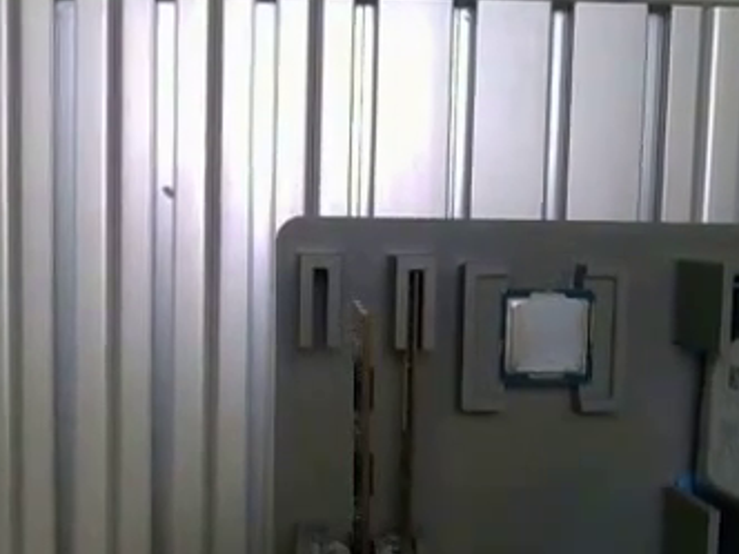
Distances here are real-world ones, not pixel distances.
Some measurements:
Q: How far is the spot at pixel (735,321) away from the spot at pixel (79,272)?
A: about 25.3 cm
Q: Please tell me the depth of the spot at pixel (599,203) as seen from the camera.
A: about 36.6 cm
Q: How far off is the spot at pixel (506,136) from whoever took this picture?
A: about 36.1 cm
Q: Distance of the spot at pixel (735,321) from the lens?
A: about 33.7 cm
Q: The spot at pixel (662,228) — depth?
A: about 36.1 cm
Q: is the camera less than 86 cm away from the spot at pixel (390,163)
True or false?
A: true
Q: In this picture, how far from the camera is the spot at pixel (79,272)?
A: about 34.6 cm
